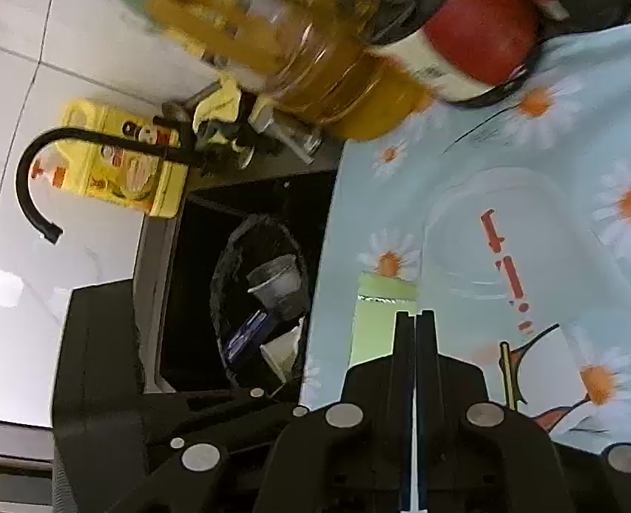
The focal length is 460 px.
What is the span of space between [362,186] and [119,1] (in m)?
0.262

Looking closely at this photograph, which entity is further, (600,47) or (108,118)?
(108,118)

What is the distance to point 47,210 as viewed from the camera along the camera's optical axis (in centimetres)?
66.8

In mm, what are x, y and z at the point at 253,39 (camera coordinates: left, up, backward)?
(45, 136, -267)

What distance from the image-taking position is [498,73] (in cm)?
24.9

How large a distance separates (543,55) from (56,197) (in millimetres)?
727

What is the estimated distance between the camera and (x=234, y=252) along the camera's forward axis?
25.86 inches

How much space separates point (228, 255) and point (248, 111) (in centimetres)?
22.3

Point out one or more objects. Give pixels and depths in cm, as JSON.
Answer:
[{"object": "frosted plastic cup", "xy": [512, 243], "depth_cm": 25.3}]

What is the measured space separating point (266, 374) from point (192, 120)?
0.393 m

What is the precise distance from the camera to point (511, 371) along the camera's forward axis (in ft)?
0.787

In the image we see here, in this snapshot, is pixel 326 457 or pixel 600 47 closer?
pixel 326 457

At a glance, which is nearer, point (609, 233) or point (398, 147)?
point (609, 233)

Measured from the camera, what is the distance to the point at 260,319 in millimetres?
631

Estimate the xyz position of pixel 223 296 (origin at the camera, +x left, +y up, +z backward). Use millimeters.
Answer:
(140, -61, -679)

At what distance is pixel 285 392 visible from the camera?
0.519 m

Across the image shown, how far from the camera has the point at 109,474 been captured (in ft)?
0.380

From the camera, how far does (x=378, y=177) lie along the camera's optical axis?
1.177ft
